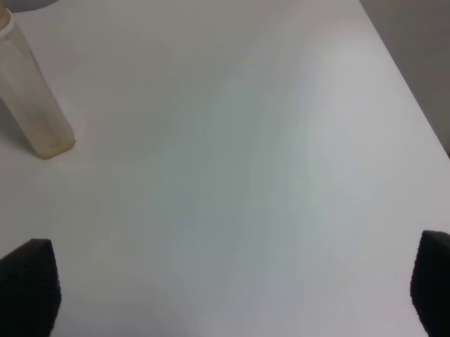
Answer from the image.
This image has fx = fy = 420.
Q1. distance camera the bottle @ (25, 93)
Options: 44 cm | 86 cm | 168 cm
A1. 44 cm

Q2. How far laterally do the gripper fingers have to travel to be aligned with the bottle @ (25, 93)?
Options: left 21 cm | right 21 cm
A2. left 21 cm

